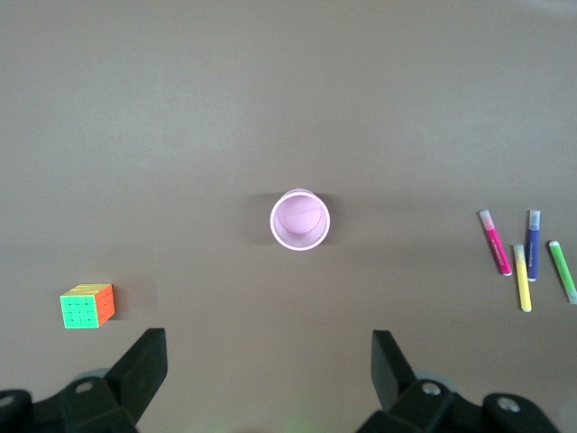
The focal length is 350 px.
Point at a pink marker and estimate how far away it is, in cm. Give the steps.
Pixel: (495, 243)
Edge pixels: (483, 210), (507, 275)
Apparent span = √((507 − 483)² + (275 − 210)²) = 69 px
True span ≈ 13.0 cm
Distance = focal length × true span ÷ apparent span = 350 × 13.0 ÷ 69 = 65.9 cm
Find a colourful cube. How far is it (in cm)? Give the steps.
Pixel: (87, 307)
Edge pixels: (87, 284), (87, 328)
Apparent span = 328 − 284 = 44 px
True span ≈ 7.8 cm
Distance = focal length × true span ÷ apparent span = 350 × 7.8 ÷ 44 = 62.0 cm
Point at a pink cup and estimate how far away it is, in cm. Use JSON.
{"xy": [301, 219], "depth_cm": 62.4}
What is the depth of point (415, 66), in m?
0.583
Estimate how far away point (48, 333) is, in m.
0.666
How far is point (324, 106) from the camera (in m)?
0.595
